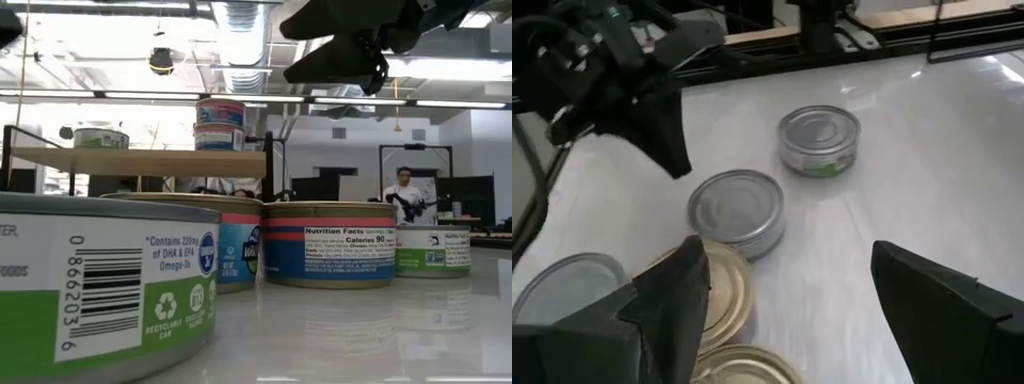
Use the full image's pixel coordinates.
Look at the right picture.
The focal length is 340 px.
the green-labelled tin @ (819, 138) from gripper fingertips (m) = 0.264
